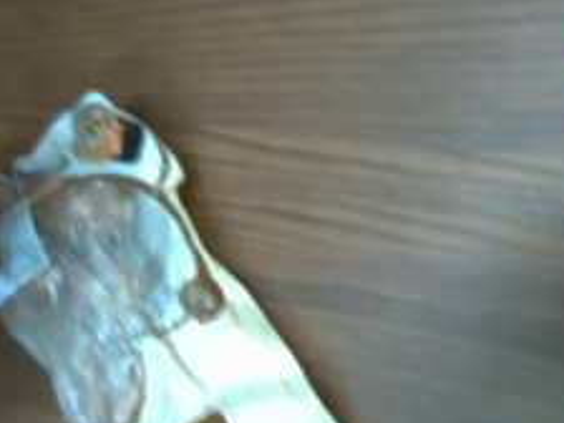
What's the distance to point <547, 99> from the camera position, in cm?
Looks like 36.0 centimeters.
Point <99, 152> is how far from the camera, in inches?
It's about 16.1 inches away.
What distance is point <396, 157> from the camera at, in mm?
The depth is 386 millimeters.
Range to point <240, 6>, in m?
It's roughly 0.413 meters from the lens.
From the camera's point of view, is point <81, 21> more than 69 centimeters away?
No.
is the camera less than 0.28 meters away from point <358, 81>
No.
